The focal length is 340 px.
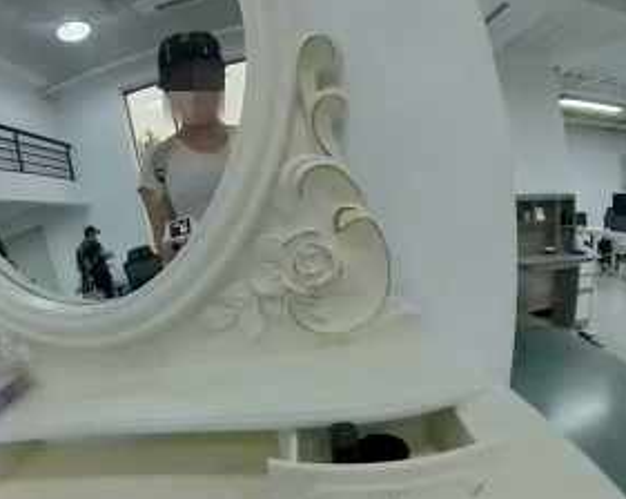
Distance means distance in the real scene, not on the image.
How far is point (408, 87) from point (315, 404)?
0.347 m

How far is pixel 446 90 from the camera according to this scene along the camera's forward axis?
39.5 centimetres

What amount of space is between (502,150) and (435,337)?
24.3cm

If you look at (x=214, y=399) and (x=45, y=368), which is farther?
(x=45, y=368)

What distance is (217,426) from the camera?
0.234 metres

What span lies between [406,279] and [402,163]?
128 mm

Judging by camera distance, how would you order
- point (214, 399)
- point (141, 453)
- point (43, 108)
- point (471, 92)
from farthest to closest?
point (43, 108)
point (471, 92)
point (141, 453)
point (214, 399)

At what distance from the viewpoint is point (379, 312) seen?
1.183 ft

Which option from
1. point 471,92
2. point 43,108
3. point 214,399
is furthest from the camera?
point 43,108

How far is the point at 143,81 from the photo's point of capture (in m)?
4.856

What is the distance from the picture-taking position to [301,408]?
242 mm

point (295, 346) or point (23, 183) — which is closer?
point (295, 346)

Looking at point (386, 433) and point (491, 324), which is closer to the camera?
point (386, 433)

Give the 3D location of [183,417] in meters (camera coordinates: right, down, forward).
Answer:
(-0.105, 0.137, 0.239)

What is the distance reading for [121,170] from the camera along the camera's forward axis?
487.6cm

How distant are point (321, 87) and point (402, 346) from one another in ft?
0.923

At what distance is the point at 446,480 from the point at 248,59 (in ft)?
1.300

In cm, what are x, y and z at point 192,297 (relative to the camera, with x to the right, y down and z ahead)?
(-12.5, 4.7, 33.6)

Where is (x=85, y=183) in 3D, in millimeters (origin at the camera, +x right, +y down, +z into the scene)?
(-3575, -1258, 4812)

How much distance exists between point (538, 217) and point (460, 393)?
3724mm

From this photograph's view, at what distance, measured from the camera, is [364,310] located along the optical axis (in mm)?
358

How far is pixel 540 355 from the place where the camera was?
2300 millimetres

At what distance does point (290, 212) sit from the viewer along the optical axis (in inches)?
13.75
